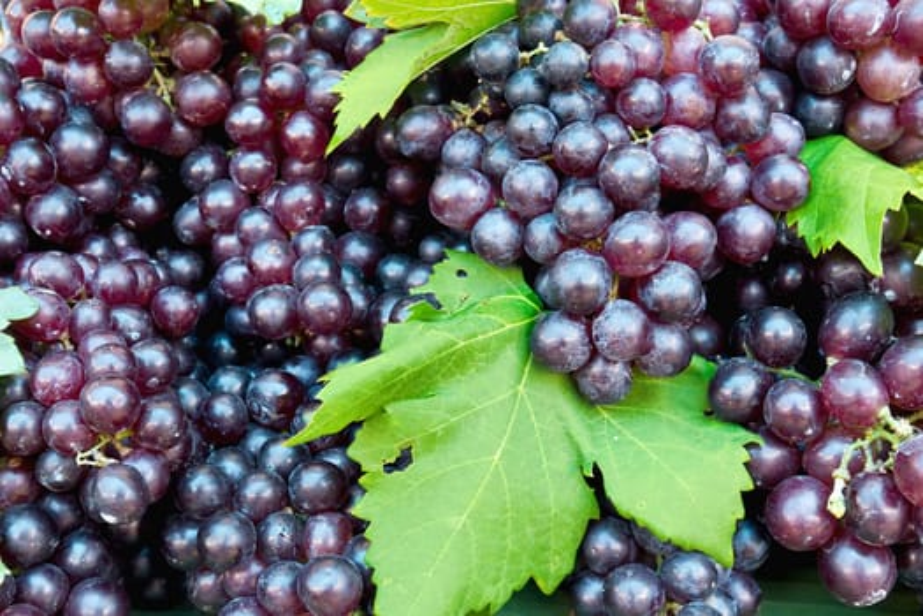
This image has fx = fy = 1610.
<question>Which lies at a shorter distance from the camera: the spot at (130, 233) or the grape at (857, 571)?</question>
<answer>The grape at (857, 571)</answer>
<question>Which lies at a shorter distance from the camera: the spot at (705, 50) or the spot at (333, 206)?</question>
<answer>The spot at (705, 50)</answer>
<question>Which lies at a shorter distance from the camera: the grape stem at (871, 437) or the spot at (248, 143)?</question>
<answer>The grape stem at (871, 437)</answer>
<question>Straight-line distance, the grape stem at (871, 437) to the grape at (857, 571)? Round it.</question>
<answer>About 3 cm</answer>
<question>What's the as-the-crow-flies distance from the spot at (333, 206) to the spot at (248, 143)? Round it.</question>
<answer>About 3 cm</answer>
